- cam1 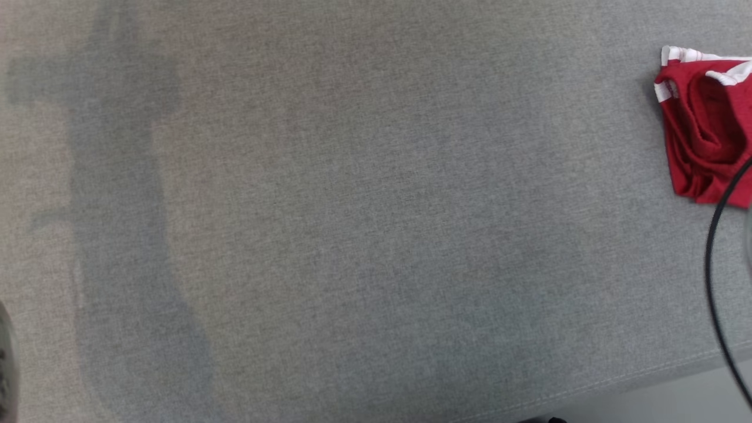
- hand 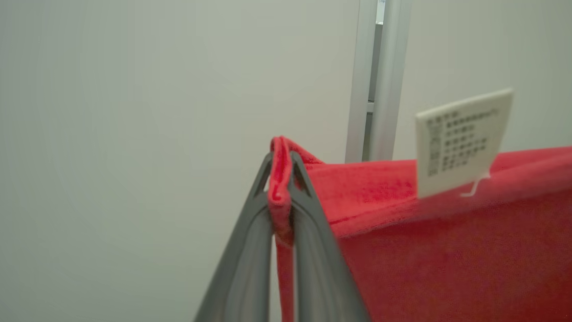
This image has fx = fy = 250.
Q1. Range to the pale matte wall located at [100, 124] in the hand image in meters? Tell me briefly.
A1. Maybe 0.377 m.

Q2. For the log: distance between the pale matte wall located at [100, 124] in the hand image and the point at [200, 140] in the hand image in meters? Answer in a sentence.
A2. My estimate is 0.162 m.

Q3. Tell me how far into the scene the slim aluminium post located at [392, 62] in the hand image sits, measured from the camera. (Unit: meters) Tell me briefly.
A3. Roughly 0.409 m from the viewpoint.

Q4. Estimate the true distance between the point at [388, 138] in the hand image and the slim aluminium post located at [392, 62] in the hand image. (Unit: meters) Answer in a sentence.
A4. I'd say 0.129 m.

